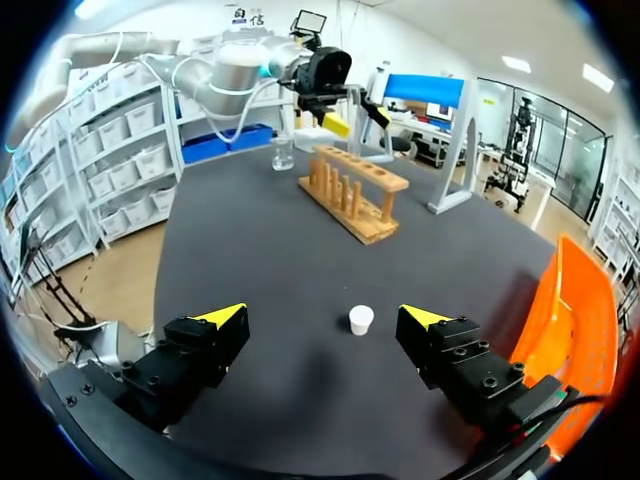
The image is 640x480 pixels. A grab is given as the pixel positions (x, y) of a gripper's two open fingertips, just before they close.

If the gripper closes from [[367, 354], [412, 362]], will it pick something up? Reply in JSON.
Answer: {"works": false, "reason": "misses"}

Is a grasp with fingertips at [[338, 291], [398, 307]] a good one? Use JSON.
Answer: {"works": false, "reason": "misses"}

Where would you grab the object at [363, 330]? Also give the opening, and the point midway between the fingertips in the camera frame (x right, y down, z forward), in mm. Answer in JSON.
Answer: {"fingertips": [[338, 320], [380, 329]], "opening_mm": 42, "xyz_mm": [33, 87, 187]}

